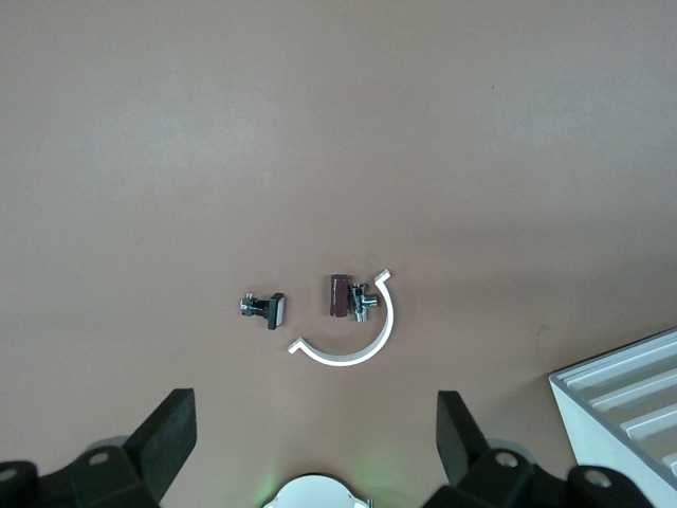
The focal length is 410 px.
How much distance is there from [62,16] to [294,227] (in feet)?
1.404

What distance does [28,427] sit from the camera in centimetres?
68.2

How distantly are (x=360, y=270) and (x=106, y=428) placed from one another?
19.86 inches

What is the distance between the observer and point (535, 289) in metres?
0.645

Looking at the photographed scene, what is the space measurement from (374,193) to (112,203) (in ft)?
1.293

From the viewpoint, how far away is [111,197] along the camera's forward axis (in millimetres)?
610

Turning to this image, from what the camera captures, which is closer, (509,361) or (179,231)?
(179,231)

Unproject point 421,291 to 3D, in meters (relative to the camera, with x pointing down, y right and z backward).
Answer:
(0.052, 0.125, -0.643)

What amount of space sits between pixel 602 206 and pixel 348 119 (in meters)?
0.408

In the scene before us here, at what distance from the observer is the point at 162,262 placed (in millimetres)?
631

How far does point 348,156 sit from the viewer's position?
0.602m

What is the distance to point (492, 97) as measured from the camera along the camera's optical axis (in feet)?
1.929

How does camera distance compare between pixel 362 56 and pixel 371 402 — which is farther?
pixel 371 402

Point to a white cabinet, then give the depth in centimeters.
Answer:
(625, 407), 58.3 centimeters

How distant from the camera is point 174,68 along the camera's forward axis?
0.576 meters

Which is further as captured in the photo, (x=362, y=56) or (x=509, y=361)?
(x=509, y=361)

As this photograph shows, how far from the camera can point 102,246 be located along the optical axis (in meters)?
0.624

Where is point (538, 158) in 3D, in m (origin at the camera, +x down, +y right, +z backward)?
(-0.149, 0.293, -0.605)
